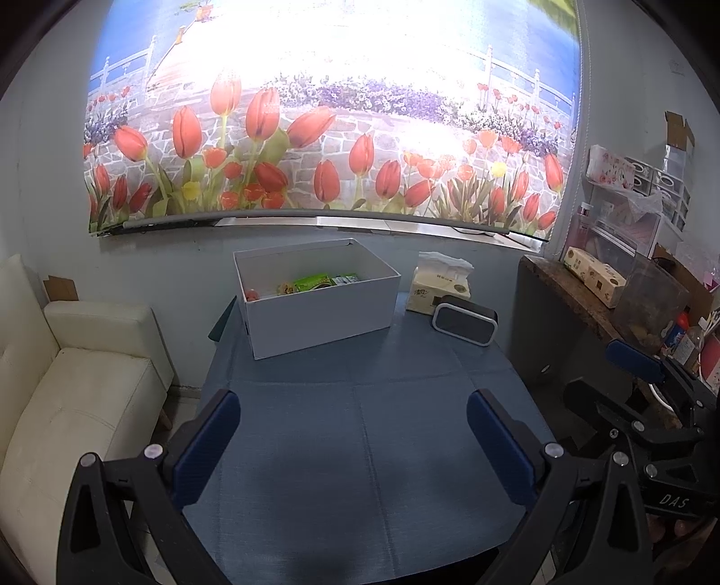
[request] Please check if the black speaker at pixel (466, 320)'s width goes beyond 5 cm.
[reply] Yes.
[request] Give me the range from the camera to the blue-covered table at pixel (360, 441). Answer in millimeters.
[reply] 352 mm.
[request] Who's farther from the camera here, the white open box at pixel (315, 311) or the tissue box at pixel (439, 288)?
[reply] The tissue box.
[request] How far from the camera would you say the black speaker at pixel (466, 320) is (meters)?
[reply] 0.540 m.
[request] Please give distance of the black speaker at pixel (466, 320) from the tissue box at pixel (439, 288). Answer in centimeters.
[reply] 9.3 cm.
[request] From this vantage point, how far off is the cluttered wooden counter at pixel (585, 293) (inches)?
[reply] 24.0 in.
